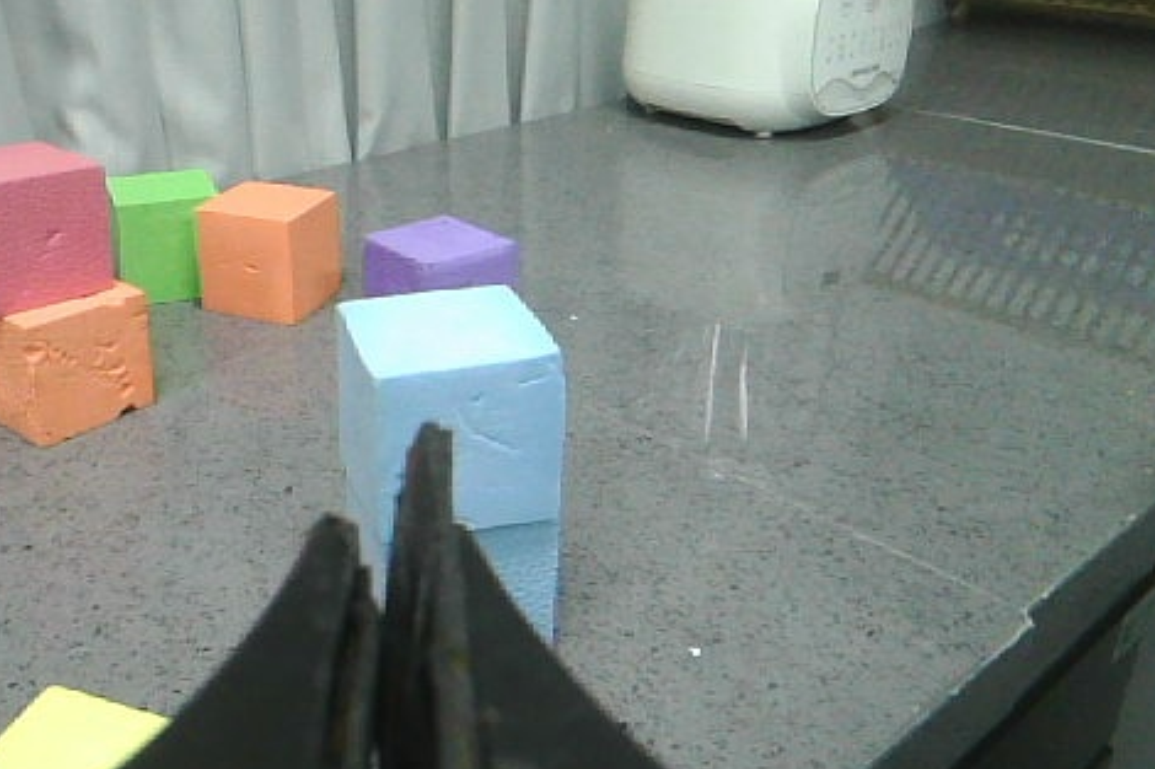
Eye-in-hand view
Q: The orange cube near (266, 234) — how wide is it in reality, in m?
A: approximately 0.082 metres
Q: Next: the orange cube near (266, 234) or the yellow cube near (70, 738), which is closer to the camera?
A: the yellow cube
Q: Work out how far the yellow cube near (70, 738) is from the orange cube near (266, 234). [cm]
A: approximately 39.7 centimetres
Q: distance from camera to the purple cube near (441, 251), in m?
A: approximately 0.613 metres
